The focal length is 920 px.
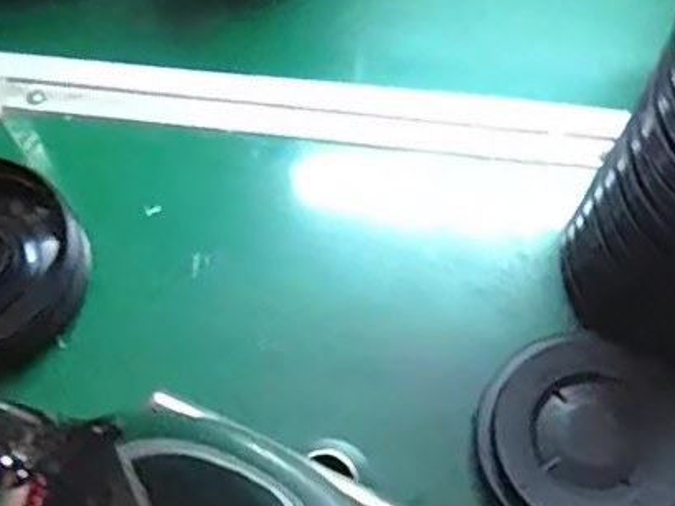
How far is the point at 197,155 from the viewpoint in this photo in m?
0.606

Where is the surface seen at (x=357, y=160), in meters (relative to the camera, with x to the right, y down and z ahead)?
(0.013, -0.061, 0.601)

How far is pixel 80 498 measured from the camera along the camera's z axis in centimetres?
31.6

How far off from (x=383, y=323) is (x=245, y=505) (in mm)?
250

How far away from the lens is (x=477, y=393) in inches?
21.21

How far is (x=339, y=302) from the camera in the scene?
1.848 feet

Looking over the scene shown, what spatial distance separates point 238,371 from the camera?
1.778 feet

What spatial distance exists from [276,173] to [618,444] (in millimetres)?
265

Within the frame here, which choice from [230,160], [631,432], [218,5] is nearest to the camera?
[631,432]

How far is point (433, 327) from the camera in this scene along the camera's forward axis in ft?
1.830

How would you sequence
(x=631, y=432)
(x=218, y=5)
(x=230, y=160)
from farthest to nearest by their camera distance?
(x=218, y=5)
(x=230, y=160)
(x=631, y=432)

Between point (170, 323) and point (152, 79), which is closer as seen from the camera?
point (170, 323)

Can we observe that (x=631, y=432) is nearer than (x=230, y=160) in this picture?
Yes

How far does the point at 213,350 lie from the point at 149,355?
0.039 metres

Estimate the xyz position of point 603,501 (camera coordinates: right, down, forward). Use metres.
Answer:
(0.144, 0.135, 0.500)

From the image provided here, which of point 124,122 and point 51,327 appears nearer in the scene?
point 51,327

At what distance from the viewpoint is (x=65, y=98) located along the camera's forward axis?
0.621 metres

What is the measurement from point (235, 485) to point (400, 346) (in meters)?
0.245

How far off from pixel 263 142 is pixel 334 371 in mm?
165

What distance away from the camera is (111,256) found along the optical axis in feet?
1.899

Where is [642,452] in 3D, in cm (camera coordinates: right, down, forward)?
(17.1, 11.2, 51.8)

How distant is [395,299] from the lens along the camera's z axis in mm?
566

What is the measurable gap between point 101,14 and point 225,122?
0.187 m
